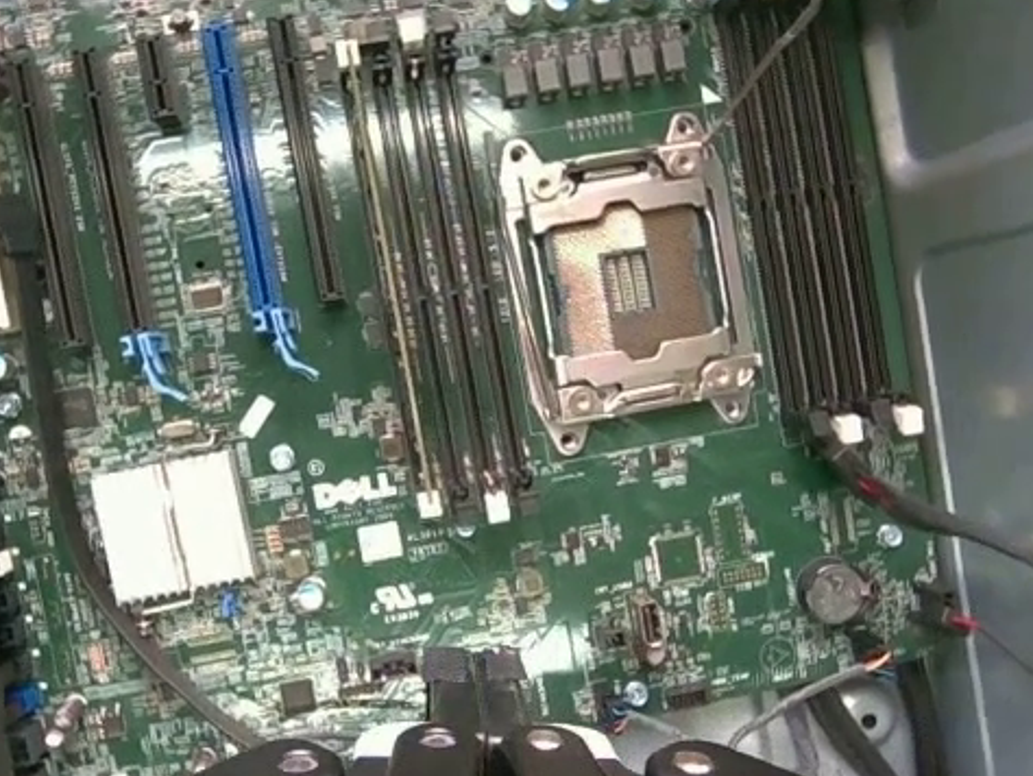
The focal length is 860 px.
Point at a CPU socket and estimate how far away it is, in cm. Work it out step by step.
Location: (624, 267)
Edges: (603, 156), (650, 409)
Size in pixels = sqrt((650 - 603)**2 + (409 - 156)**2) = 257 px
True size ~ 8.3 cm
Distance from the camera = focal length * true size / size in pixels = 860 * 8.3 / 257 = 27.8 cm
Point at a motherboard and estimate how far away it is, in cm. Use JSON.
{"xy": [454, 336], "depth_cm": 27.5}
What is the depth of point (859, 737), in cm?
30.4
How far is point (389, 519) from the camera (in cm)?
28.2
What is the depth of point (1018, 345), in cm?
24.3
